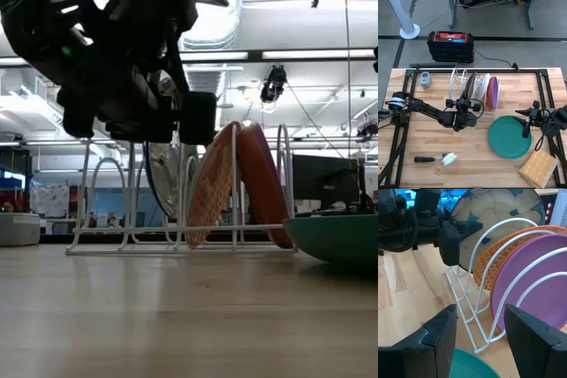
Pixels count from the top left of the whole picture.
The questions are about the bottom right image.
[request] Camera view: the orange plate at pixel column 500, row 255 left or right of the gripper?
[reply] Right, judging by the image.
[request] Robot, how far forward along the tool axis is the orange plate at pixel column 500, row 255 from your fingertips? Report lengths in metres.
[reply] 0.173 metres from the fingertips.
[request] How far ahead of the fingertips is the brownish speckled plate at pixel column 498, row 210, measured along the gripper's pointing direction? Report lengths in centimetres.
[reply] Something like 27.8 centimetres.
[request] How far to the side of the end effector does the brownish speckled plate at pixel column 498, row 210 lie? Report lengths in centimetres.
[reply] My estimate is 4.5 centimetres right.
